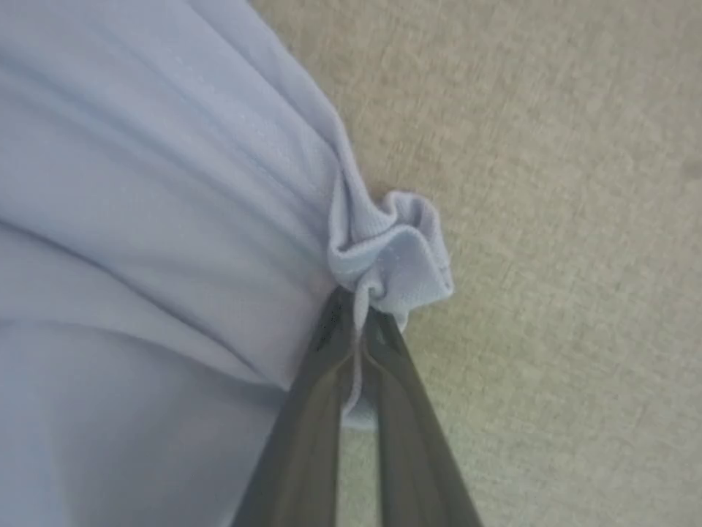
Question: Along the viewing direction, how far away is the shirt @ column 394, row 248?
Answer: 9.3cm, roughly.

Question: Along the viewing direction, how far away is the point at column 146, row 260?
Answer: 8.8cm, roughly.

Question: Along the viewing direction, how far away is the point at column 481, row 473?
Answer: 11.3cm, roughly.

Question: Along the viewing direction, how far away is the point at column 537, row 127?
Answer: 10.0cm, roughly.

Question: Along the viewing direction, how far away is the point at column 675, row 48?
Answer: 10.6cm, roughly.

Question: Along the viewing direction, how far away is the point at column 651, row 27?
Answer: 10.4cm, roughly.

